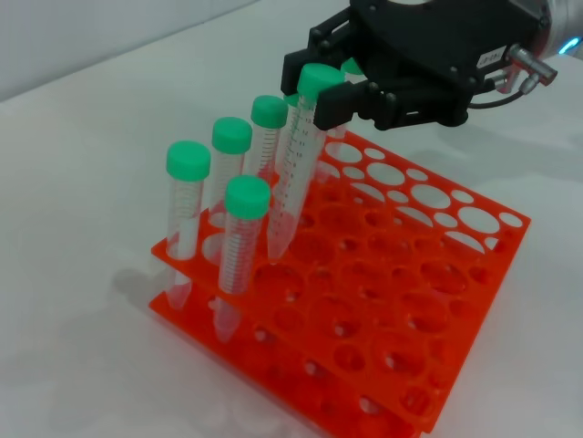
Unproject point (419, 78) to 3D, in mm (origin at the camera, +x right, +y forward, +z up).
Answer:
(65, 271, 70)

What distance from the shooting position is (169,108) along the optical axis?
509 mm

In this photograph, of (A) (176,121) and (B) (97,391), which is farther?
(A) (176,121)

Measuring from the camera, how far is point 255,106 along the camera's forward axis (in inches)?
12.15

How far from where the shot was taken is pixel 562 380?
348 mm

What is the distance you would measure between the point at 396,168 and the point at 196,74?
0.247 meters

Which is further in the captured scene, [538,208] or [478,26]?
[538,208]

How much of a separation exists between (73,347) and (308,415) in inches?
5.13

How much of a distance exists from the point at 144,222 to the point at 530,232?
12.33 inches

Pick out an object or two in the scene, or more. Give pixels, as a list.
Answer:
- bright orange square rack [474,247]
- slender clear plastic test tube [293,174]

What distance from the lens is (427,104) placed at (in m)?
0.267

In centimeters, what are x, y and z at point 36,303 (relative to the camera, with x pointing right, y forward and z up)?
(-14.1, 31.8, -4.6)

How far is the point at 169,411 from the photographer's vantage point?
0.283 meters

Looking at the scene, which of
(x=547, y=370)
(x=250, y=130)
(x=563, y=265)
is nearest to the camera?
(x=250, y=130)

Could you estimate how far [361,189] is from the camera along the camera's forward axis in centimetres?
41.1

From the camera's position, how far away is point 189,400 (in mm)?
290

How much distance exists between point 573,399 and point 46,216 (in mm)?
352

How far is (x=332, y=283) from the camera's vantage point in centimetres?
30.8
